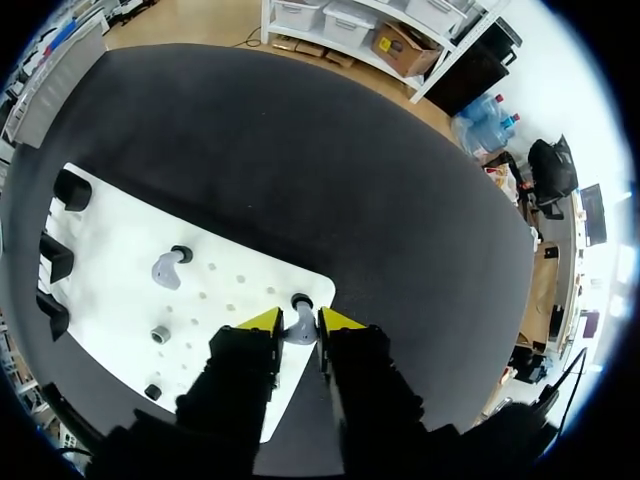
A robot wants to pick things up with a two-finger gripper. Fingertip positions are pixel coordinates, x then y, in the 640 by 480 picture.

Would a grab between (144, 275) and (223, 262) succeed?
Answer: Yes

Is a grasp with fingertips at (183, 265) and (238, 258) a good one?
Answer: No

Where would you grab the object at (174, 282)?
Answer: [[176, 231], [183, 299]]

